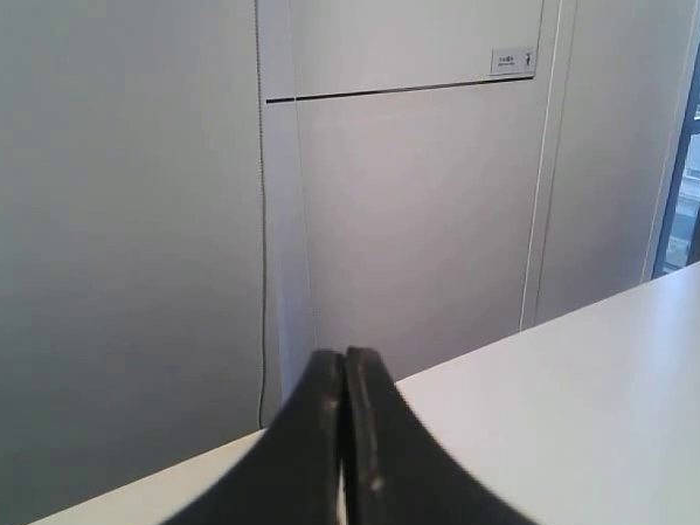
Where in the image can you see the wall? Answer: [117, 214]
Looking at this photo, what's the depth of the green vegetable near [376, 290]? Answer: I can't see the green vegetable here.
